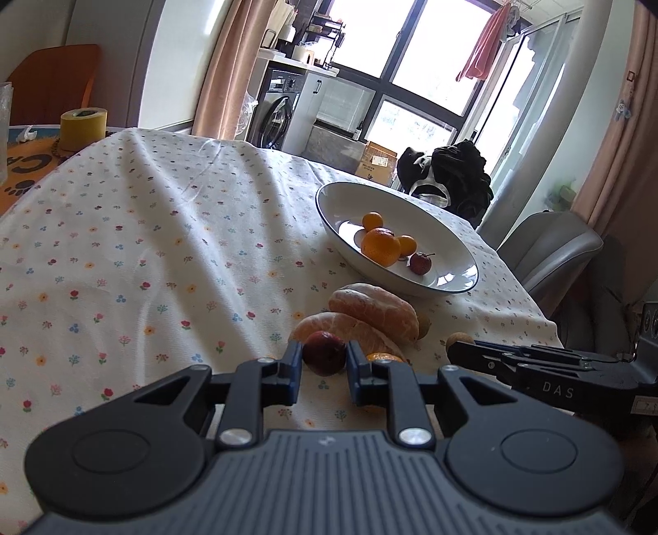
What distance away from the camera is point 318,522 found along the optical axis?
1.48 inches

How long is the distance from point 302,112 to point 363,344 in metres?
2.362

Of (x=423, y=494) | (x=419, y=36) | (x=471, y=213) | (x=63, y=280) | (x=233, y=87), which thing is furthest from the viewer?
(x=419, y=36)

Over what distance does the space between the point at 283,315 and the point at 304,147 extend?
2.789m

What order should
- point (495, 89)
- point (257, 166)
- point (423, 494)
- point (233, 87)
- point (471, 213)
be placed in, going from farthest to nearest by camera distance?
point (495, 89), point (471, 213), point (233, 87), point (257, 166), point (423, 494)

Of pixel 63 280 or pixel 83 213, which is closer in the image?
pixel 63 280

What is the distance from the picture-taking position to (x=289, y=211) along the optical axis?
33.8 centimetres

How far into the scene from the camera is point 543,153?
100.8 cm

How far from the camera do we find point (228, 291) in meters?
0.213

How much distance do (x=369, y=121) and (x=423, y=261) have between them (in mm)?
2666

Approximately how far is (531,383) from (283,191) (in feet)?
1.105

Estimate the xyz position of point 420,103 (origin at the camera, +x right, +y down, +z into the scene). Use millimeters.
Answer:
(860, -1539, 2348)

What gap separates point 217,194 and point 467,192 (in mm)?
1117

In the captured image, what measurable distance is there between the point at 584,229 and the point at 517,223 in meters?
0.369

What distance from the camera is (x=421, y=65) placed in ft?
7.032

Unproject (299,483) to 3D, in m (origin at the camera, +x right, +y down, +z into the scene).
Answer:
(-0.005, 0.038, 0.046)

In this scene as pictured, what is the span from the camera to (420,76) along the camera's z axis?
7.253ft

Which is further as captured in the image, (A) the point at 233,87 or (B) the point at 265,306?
(A) the point at 233,87

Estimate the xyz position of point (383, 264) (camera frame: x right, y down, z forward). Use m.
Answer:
(0.058, -0.010, 0.304)

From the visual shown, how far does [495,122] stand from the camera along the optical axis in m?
1.725

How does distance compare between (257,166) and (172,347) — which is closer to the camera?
(172,347)

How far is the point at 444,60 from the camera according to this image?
2.045 m

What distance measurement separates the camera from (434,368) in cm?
23.8
